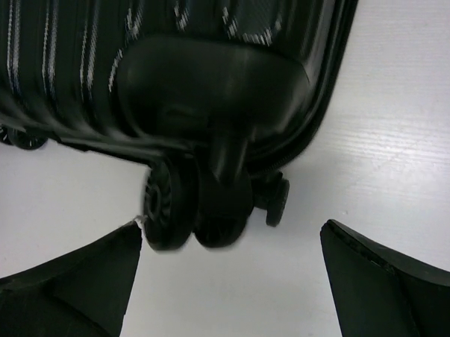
Would choosing the twin caster wheel near 7,136 be an error if the request was for whichever of the twin caster wheel near 7,136 and the luggage near 184,104 is further right in the image?
[A] yes
[B] no

A

If depth keying removed only the more distant of the luggage near 184,104 and the twin caster wheel near 7,136, would the twin caster wheel near 7,136 disappear from the picture?
[A] no
[B] yes

B

If the box drawn around the black caster wheel near 176,175 is expanded until it covers the twin caster wheel near 7,136 too, which vertical edge of the box stays where it was, the left or right one?
[A] left
[B] right

B

Does reaching the twin caster wheel near 7,136 with the camera take a longer move than reaching the luggage near 184,104?
[A] no
[B] yes

B

